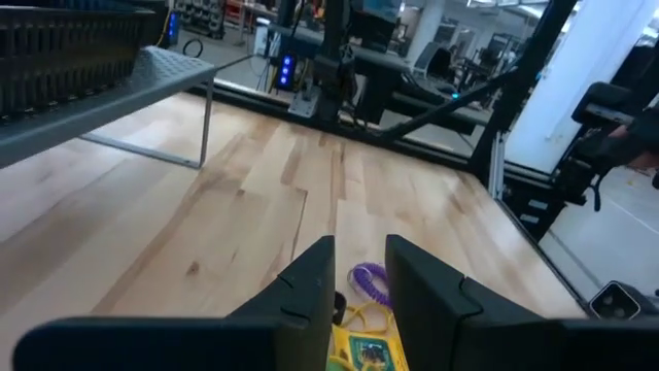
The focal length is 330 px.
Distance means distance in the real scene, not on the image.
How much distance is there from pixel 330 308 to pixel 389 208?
42.4cm

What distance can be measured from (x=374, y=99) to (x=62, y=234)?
3.136 ft

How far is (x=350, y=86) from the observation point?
0.71 m

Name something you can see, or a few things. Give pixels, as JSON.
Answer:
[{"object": "purple coiled ring", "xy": [368, 280]}]

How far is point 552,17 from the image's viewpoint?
616mm

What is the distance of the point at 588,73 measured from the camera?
324.0 cm

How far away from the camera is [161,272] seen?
28.0cm

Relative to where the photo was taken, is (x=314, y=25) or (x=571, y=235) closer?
(x=314, y=25)

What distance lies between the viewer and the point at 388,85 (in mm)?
1073

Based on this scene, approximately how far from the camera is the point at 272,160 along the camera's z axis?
1.752 feet

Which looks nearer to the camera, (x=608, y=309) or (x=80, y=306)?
(x=80, y=306)

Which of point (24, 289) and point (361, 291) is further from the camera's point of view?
point (361, 291)

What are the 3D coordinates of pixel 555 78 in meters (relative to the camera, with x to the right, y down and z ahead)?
(2.290, -1.128, 3.385)

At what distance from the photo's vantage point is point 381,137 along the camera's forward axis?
0.74m

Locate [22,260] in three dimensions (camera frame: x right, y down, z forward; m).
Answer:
(-0.237, 0.054, 0.253)

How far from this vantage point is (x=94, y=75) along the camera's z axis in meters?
0.22

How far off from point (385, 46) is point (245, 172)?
3.321ft

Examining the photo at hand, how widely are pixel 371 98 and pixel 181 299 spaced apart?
955 mm
